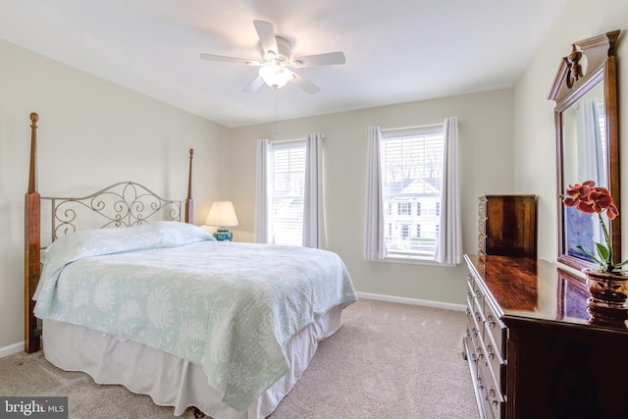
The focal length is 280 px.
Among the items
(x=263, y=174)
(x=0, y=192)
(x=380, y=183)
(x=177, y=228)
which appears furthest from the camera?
(x=263, y=174)

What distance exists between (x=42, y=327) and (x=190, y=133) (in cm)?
279

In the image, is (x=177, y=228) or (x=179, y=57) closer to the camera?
(x=179, y=57)

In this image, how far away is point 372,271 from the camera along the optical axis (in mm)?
3896

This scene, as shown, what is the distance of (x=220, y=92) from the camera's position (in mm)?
3408

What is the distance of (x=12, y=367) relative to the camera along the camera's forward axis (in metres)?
2.17

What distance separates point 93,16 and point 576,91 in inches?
127

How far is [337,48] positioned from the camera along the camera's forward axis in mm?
2453

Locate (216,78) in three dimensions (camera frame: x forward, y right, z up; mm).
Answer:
(3051, -1053, 1407)

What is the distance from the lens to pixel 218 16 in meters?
2.01

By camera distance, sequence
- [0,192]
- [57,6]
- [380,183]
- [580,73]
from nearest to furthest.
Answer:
[580,73], [57,6], [0,192], [380,183]

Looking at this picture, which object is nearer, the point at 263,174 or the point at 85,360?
the point at 85,360

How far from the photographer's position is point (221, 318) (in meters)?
1.52

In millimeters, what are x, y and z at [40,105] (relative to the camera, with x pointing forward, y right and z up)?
(2568, -2481, 944)

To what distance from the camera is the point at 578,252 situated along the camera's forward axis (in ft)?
5.26

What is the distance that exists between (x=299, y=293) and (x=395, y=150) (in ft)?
8.42

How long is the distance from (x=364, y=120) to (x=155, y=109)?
2.75m

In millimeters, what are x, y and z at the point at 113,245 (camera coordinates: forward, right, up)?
(2451, -1738, -315)

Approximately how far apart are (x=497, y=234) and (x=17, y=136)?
13.5ft

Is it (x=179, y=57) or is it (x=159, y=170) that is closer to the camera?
(x=179, y=57)

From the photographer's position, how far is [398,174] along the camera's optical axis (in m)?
3.77

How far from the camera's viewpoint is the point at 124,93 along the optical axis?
3268mm

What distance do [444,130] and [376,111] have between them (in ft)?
3.08
